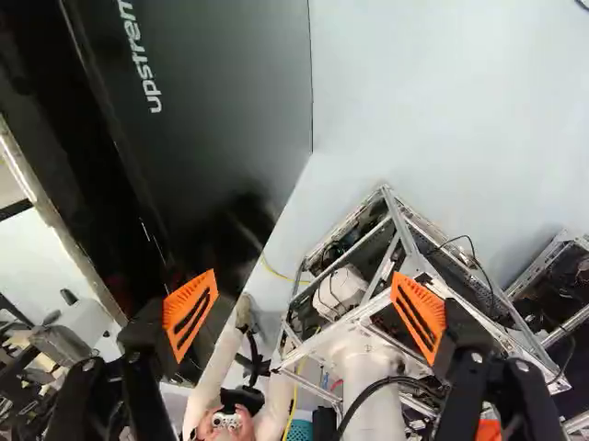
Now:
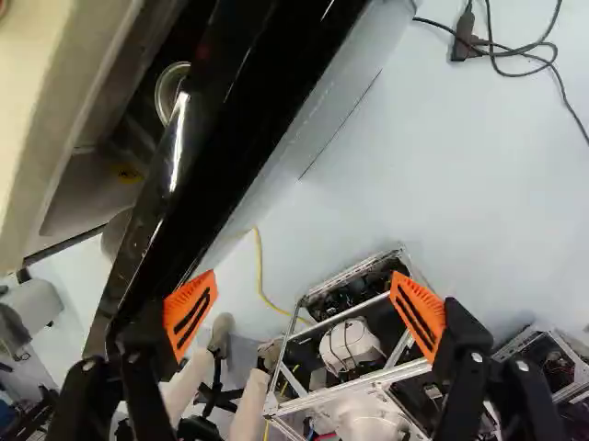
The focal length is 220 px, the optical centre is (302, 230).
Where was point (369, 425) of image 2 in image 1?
[360, 361]
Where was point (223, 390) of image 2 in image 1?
[263, 360]
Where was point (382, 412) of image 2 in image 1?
[368, 347]
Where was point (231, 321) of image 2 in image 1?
[251, 299]
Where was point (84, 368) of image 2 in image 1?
on the gripper
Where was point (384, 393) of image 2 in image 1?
[363, 328]
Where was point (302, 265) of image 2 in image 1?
[295, 230]
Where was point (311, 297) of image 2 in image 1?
[311, 259]
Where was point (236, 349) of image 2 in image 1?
[265, 323]
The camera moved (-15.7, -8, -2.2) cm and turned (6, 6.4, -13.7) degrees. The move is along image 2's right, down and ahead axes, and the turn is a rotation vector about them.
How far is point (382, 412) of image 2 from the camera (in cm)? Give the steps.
Same point in image 1: (368, 347)
Lens distortion: small
Without the rotation = (368, 347) rotated by (-6, -6.4, 13.7) degrees = (312, 386)
Disparity in x = 312 - 382 = -70 px
Pixels from centre = 312 - 302 = 10 px
Depth = (focal length * move right - pixels from centre * move ahead) / disparity = (220 * (-15.7) - 10 * (-2.2)) / (-70) = (-3454 - (-22)) / (-70) = -3432 / (-70) = 49.0 cm
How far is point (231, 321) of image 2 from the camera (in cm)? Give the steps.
Same point in image 1: (251, 299)
Lens distortion: small
Without the rotation = (251, 299) rotated by (-6, -6.4, 13.7) degrees = (203, 310)
Disparity in x = 203 - 231 = -28 px
Pixels from centre = 203 - 302 = -99 px
Depth = (focal length * move right - pixels from centre * move ahead) / disparity = (220 * (-15.7) - (-99) * (-2.2)) / (-28) = (-3454 - 217.8) / (-28) = -3671.8 / (-28) = 131.1 cm
